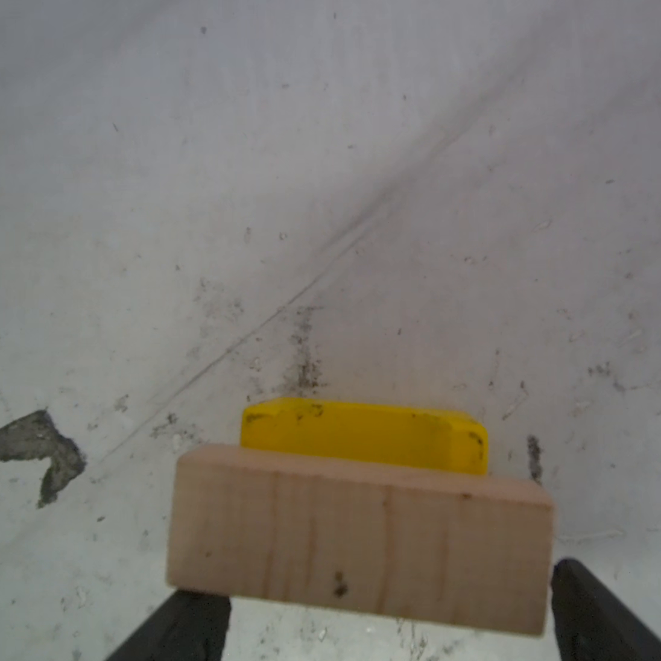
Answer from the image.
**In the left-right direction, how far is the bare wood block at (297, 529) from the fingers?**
1.6 cm to the left

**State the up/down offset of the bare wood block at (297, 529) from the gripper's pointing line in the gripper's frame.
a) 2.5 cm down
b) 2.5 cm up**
b

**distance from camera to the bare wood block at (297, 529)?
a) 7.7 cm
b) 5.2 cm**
a

